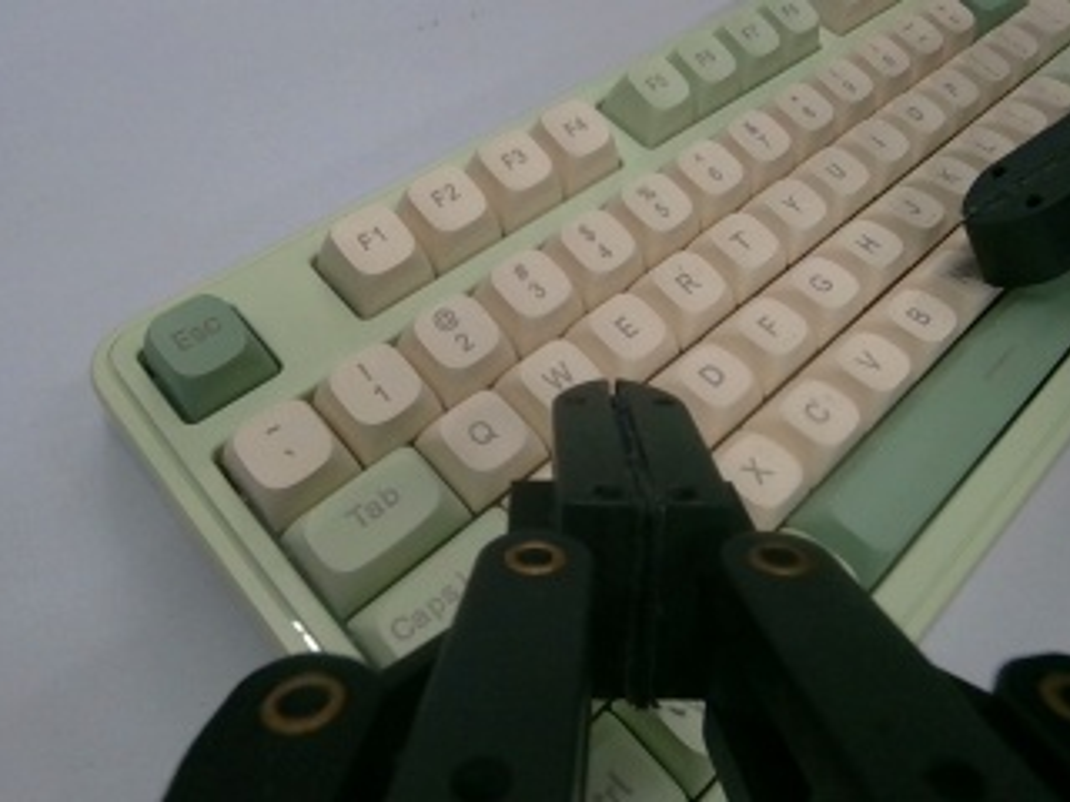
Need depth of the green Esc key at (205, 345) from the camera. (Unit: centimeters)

12.9 centimeters

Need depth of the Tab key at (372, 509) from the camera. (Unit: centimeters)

12.1 centimeters

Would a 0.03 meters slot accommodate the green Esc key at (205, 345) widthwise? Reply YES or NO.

YES

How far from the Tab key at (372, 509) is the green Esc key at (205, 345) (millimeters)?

43 millimeters

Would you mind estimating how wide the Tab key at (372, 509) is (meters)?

0.017 meters

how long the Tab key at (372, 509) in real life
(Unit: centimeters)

2.6 centimeters

